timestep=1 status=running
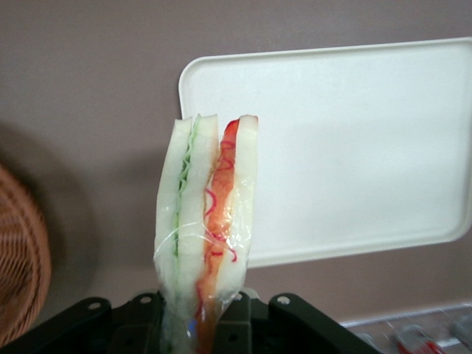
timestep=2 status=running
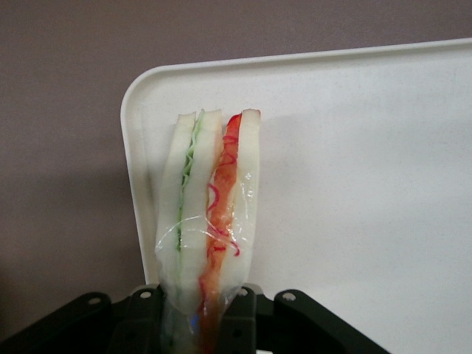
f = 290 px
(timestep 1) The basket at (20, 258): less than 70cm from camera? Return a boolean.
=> True
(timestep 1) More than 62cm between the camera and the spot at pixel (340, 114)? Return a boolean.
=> False
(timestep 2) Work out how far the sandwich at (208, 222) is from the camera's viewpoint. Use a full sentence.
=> From the lens, the sandwich at (208, 222) is about 12.0cm away.
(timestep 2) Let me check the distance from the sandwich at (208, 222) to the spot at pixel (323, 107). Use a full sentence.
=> As the crow flies, the sandwich at (208, 222) to the spot at pixel (323, 107) is 13.2cm.
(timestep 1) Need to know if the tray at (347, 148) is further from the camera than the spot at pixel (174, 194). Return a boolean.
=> True
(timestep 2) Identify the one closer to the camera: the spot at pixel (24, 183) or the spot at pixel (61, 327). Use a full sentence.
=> Comparing how far the spot at pixel (24, 183) and the spot at pixel (61, 327) are from the camera, the nearer is the spot at pixel (61, 327).
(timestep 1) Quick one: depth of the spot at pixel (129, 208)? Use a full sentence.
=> The camera depth at the spot at pixel (129, 208) is 36.4cm.
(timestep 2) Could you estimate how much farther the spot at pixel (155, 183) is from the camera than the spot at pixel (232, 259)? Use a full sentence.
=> The spot at pixel (155, 183) sits deeper in the scene than the spot at pixel (232, 259), by 9.5cm.
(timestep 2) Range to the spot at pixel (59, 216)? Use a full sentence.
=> Seen from the camera, the spot at pixel (59, 216) lies at a depth of 21.8cm.
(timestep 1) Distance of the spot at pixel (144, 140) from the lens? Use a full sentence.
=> From where the picture was taken, the spot at pixel (144, 140) is about 34.7cm away.
